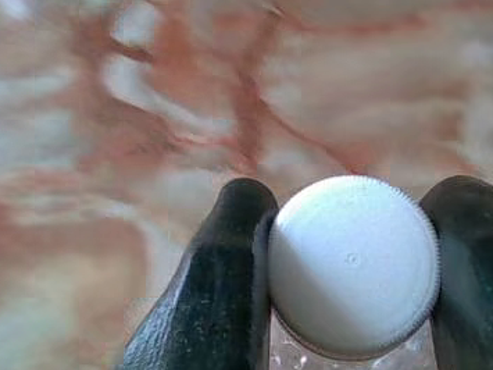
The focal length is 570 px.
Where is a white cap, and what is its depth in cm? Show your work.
Pixel: (354, 269)
Edge pixels: (354, 177), (354, 358)
Size in pixels = 358 - 177 = 181 px
Physical size ≈ 2.8 cm
Depth = focal length × physical size / size in pixels = 570 × 2.8 / 181 = 8.8 cm
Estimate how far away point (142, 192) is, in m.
0.26
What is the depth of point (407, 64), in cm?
28.5
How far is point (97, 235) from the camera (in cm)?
25.6
